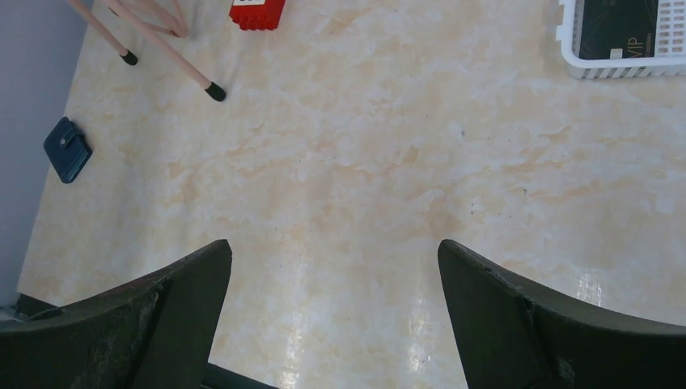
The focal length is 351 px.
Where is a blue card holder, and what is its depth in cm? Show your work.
Pixel: (67, 148)
Endpoints: (54, 167), (82, 130)
Apparent size = √((82 − 54)² + (167 − 130)²) = 46 px
Real size ≈ 8.4 cm
Distance = focal length × real size / apparent size = 351 × 8.4 / 46 = 64.1 cm
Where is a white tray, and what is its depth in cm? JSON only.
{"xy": [571, 61], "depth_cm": 30.4}
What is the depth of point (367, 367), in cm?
35.9
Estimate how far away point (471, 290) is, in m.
0.113
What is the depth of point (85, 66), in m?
0.658
